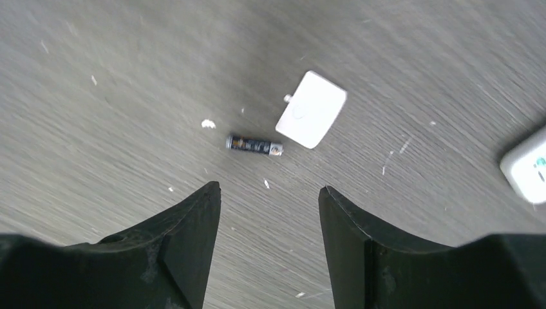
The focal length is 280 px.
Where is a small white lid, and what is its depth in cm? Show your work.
Location: (310, 109)
Edge pixels: (294, 140), (328, 81)
Size in the image = sqrt((328 - 294)^2 + (140 - 81)^2) = 68 px
True size ≈ 5.0 cm
Distance = focal length * true size / size in the image = 280 * 5.0 / 68 = 20.6 cm
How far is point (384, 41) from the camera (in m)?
0.192
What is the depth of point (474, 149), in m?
0.224
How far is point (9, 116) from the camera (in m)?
0.197
